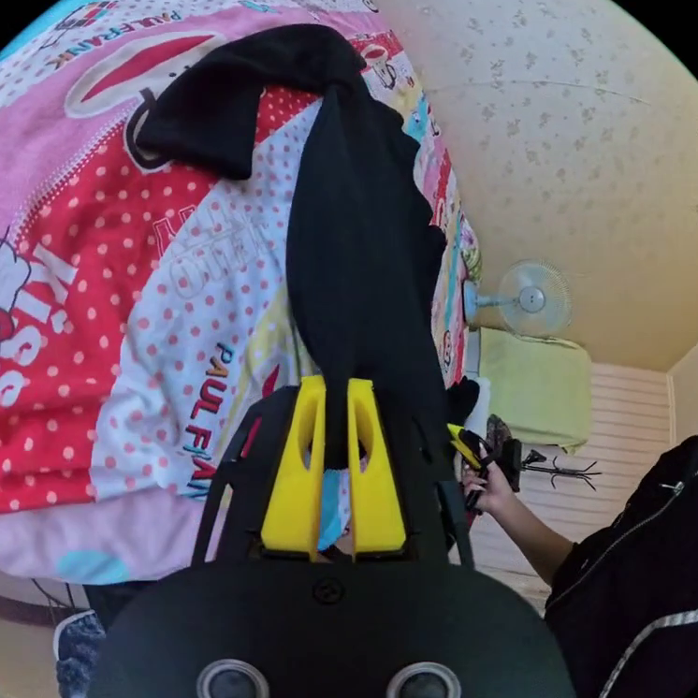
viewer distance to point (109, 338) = 14 centimetres.
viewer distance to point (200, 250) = 21 centimetres.
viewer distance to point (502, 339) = 233 centimetres.
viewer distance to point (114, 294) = 14 centimetres.
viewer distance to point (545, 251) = 145 centimetres.
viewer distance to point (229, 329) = 23 centimetres.
